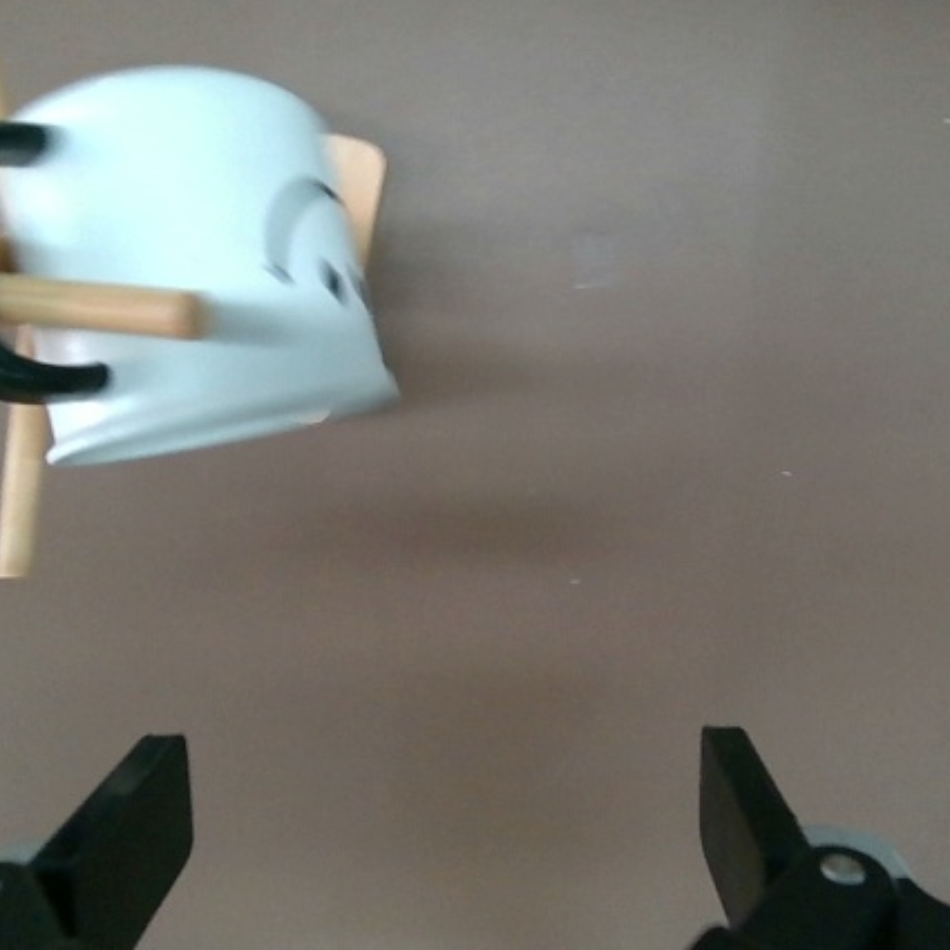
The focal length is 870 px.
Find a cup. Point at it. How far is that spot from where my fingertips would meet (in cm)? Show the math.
Where the fingertips would meet: at (451, 750), depth: about 16.4 cm
Cup: at (148, 177), depth: about 20.5 cm
Forward = object depth - fingertip depth = 20.5 - 16.4 = 4.1 cm
Right of the fingertips: about -7.5 cm
Down from the fingertips: about -12.1 cm
Straight-line distance = sqrt(forward^2 + right^2 + down^2) = sqrt(4.1^2 + (-7.5)^2 + (-12.1)^2) = 14.8 cm
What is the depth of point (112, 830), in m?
0.12
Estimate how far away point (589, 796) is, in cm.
56.2
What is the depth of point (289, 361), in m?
0.22
